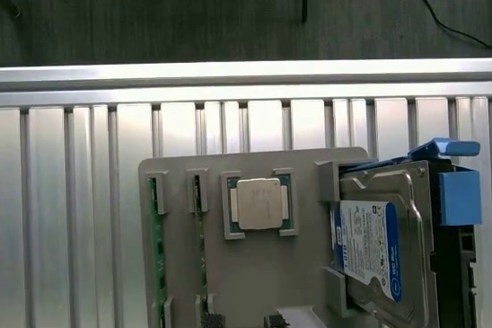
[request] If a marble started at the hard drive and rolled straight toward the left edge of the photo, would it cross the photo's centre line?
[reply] Yes.
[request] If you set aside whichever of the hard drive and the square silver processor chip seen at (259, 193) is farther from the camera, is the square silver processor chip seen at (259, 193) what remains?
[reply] No.
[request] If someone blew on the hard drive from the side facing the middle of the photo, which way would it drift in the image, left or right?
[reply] Right.
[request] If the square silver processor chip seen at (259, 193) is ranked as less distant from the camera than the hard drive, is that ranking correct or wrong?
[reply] Wrong.
